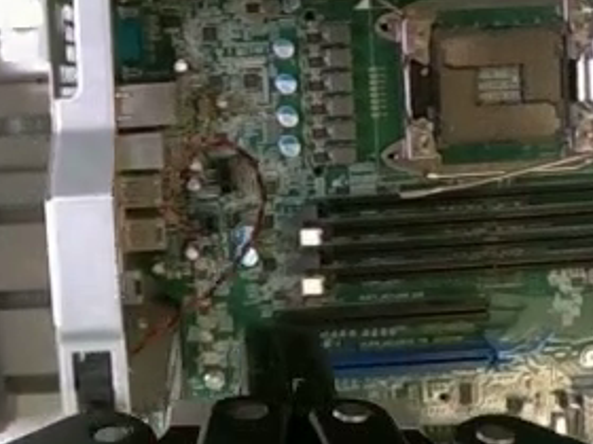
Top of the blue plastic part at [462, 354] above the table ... 20 mm
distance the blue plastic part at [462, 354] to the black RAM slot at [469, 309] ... 19 mm
